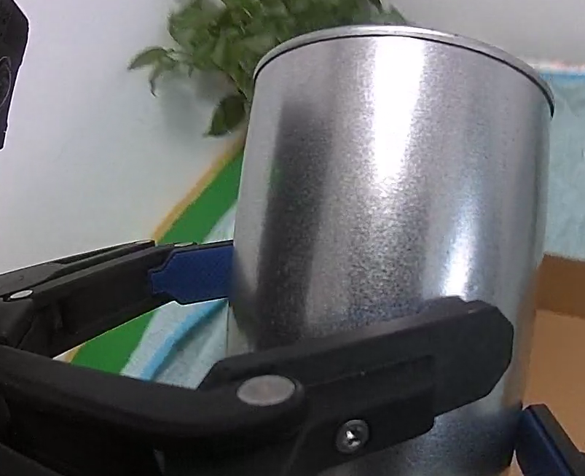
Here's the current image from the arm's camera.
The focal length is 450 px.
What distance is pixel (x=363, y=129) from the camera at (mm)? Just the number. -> 97
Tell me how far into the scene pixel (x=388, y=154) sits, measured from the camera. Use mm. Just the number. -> 95
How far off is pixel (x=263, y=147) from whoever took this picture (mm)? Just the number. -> 113
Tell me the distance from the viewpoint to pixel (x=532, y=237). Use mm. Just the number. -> 100
